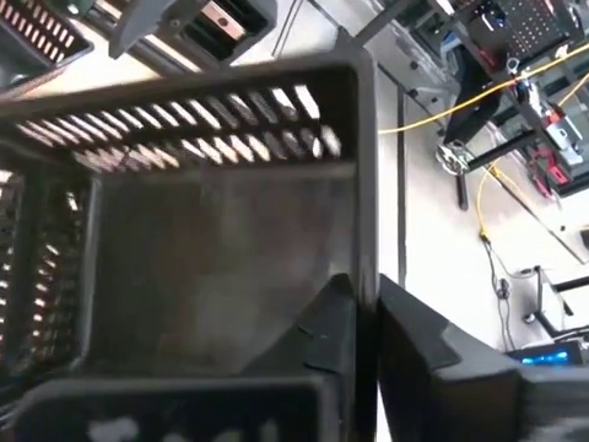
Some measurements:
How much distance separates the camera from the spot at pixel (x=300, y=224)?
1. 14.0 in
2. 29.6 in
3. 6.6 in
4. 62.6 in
3.
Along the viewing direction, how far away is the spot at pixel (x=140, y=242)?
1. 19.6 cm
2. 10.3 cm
1.
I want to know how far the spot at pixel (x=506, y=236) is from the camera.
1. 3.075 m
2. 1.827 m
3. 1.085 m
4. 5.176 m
1.
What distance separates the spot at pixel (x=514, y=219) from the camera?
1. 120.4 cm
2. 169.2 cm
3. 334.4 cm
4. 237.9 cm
3.
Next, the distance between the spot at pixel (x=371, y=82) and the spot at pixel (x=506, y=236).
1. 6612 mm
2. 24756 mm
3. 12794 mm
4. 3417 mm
4.
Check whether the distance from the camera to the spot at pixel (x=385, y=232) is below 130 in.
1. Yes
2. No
1.
